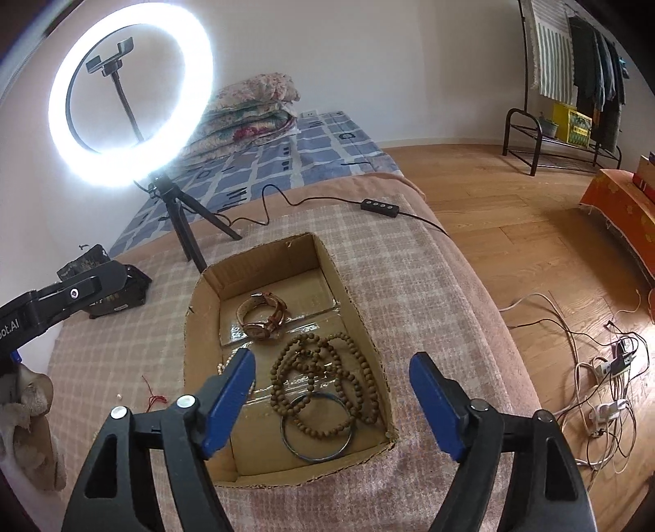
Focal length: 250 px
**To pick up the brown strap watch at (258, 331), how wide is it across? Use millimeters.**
58mm.

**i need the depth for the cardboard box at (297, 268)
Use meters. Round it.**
0.34m.

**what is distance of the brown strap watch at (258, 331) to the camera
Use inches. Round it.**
11in.

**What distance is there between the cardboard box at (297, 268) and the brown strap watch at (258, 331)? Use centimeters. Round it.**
11cm.

